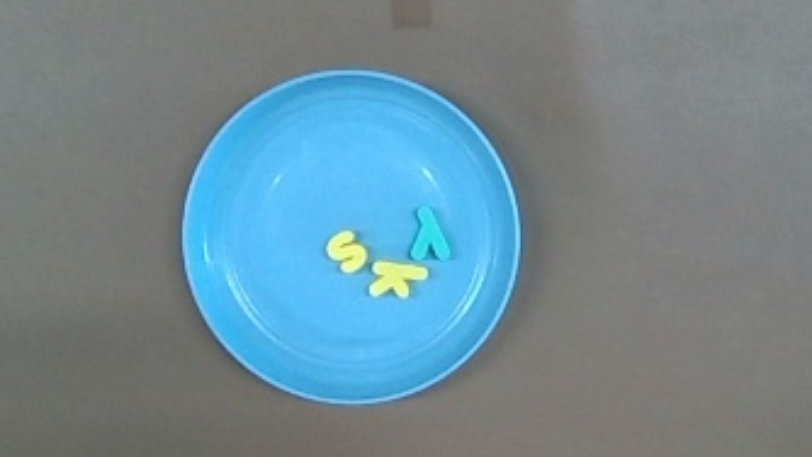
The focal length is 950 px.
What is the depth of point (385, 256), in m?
0.575
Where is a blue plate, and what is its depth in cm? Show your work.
Location: (334, 151)
Opposite edges: (183, 237), (519, 237)
Span in pixels = 519 − 183 = 336 px
Actual span ≈ 19.7 cm
Depth = focal length × actual span / span in pixels = 950 × 19.7 / 336 = 55.7 cm
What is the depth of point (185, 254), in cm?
55.1
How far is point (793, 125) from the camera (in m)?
0.582
